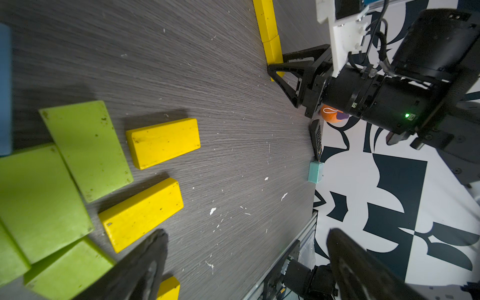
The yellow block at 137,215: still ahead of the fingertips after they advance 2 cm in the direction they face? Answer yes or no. Yes
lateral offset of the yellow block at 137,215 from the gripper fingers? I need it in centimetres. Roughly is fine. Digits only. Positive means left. 9
